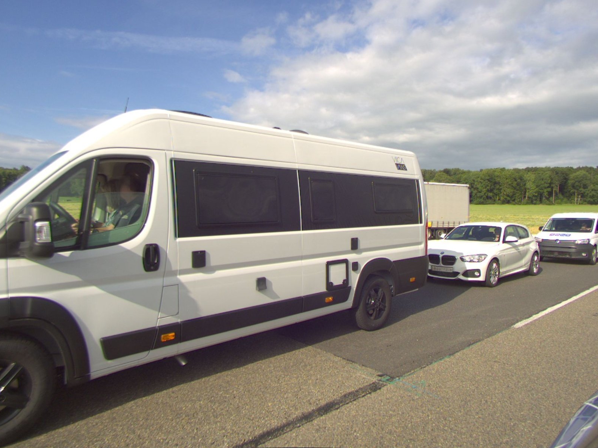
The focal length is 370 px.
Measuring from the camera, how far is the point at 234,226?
350 cm

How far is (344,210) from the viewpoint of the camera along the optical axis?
4.50 metres

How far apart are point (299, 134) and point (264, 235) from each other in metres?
1.23

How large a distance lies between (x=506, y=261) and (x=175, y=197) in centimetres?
807

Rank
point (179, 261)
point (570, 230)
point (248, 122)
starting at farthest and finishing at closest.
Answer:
point (570, 230), point (248, 122), point (179, 261)

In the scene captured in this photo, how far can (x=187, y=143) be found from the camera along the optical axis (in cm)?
332

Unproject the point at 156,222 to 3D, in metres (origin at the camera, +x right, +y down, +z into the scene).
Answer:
(-1.19, -0.01, 3.08)

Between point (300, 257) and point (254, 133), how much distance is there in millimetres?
1376

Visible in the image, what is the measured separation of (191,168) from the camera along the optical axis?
327 centimetres

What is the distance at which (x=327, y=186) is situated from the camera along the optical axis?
14.7 ft

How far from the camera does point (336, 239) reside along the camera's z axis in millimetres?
4448

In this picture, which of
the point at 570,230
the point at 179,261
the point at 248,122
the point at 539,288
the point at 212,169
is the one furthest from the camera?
the point at 570,230

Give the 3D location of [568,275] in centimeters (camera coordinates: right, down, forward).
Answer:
(716, 131, 989)

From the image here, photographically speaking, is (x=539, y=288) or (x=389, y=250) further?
(x=539, y=288)

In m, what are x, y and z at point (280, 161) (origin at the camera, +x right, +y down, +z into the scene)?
(-0.20, -0.65, 3.98)

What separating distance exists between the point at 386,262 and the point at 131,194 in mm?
3274

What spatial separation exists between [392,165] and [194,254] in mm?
3269

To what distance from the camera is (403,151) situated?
18.3 feet

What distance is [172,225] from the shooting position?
317 centimetres

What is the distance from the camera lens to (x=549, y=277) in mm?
9403

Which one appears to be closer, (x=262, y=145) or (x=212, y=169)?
(x=212, y=169)

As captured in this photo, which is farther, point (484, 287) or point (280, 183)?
point (484, 287)

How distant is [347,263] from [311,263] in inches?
22.5
